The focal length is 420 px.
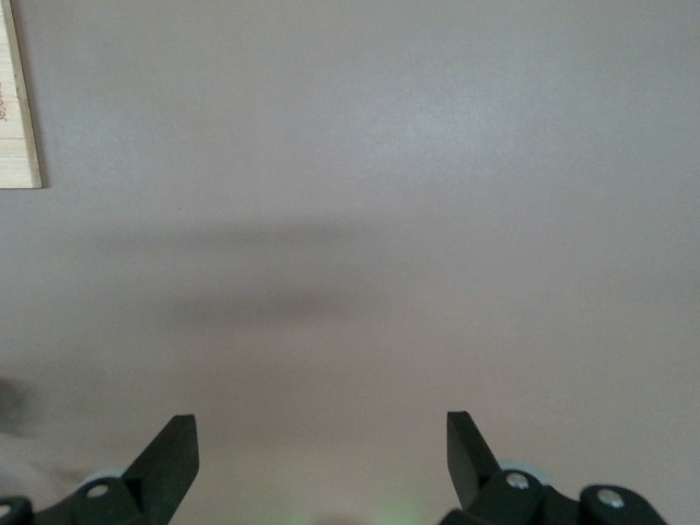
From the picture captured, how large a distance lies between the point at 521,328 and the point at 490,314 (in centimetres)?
4.9

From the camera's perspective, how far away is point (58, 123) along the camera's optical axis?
549 mm

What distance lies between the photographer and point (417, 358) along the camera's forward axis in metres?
0.605

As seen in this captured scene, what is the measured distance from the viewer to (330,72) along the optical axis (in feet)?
1.724

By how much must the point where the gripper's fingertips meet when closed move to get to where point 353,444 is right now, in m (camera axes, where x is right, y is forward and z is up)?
(0.012, 0.474, -0.213)

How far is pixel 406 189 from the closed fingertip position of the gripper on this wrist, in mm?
429

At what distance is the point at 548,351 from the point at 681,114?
1.134ft

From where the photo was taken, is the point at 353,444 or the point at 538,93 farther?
the point at 353,444

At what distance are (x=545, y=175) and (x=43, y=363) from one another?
761 mm

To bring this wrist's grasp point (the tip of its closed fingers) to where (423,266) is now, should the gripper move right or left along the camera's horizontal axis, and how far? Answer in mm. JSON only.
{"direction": "right", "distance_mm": 107}

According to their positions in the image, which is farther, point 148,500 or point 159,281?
point 159,281

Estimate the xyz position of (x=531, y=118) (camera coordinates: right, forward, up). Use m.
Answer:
(0.224, 0.529, 0.183)

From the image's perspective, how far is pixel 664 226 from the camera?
0.553 metres

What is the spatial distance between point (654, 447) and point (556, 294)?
0.955 ft

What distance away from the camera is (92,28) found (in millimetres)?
523

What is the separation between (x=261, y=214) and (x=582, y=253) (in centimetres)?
43.3

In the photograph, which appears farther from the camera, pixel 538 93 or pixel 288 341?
pixel 288 341

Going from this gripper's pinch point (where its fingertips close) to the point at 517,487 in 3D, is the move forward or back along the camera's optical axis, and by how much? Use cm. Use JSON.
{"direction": "back", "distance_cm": 6.3}

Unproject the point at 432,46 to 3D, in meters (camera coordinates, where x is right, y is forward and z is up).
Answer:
(0.098, 0.515, 0.267)

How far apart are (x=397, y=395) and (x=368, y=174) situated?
1.046 ft

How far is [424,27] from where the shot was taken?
510 millimetres

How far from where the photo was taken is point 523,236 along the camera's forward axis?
22.15 inches

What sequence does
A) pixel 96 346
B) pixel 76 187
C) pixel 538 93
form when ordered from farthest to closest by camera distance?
1. pixel 96 346
2. pixel 76 187
3. pixel 538 93

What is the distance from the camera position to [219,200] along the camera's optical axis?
1.856 feet

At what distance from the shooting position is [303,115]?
538 millimetres

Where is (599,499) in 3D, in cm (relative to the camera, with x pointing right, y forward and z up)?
(5.6, 9.6, -5.4)

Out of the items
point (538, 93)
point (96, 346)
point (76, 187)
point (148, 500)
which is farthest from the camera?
point (96, 346)
